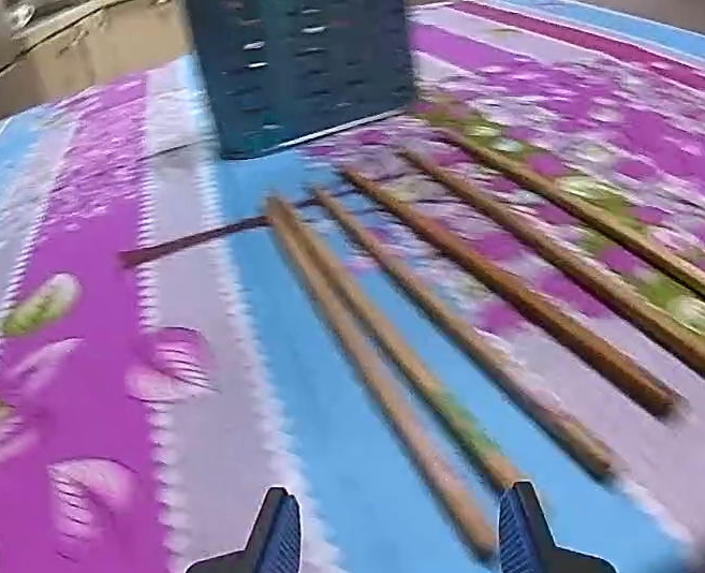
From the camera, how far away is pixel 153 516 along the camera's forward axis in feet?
0.588

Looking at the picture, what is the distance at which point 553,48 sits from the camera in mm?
549

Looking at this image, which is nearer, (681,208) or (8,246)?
(681,208)

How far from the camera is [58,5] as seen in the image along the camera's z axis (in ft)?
8.844

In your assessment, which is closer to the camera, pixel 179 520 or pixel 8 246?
pixel 179 520

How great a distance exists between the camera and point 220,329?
25.5 centimetres

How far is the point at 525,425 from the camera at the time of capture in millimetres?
185

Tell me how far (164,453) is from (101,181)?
0.294m

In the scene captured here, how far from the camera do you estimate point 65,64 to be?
6.342ft

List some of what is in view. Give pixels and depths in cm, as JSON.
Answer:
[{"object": "thin dark stick", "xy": [201, 237], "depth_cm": 32.8}, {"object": "striped tablecloth", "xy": [76, 347], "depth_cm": 26.4}, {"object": "blue perforated holder", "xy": [295, 26], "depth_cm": 38.0}]

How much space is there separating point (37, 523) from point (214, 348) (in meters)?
0.093

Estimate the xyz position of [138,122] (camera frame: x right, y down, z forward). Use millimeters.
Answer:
(-191, -147, 558)

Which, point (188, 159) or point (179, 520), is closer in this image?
point (179, 520)

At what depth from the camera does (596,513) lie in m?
0.154

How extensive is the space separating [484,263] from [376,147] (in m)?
0.158

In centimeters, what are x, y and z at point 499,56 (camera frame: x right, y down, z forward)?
(12.4, -20.1, 53.9)

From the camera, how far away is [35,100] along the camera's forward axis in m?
1.666

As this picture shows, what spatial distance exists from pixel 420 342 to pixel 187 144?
0.306 meters
